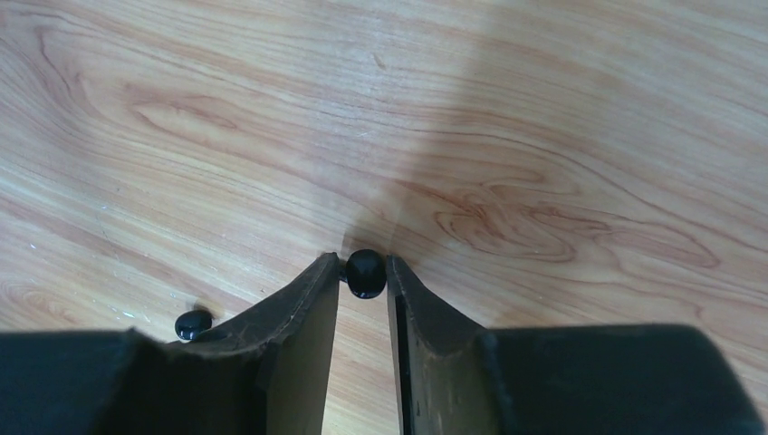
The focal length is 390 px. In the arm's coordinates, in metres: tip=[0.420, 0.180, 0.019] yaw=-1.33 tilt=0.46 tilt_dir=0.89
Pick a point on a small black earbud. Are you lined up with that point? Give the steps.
Small black earbud: at (365, 273)
Where the gripper would land: (364, 262)
Offset right in the picture ≈ 0.002 m
Offset up in the picture ≈ -0.001 m
Picture right, in the arm's axes = (cos(yaw), sin(yaw)) = (cos(-1.33), sin(-1.33)) = (0.238, -0.971)
Picture up, in the arm's axes = (-sin(yaw), cos(yaw)) = (0.971, 0.238)
Move = offset right * picture right + offset up * picture up = 0.002 * (0.238, -0.971) + (-0.001) * (0.971, 0.238) = (0.000, -0.002) m
Goal = tip + move = (0.420, 0.180) + (0.000, -0.002) = (0.420, 0.178) m
Length of the move = sqrt(0.000^2 + (-0.002)^2) = 0.002 m
Lined up (within 0.02 m)? 0.002 < 0.02, so yes
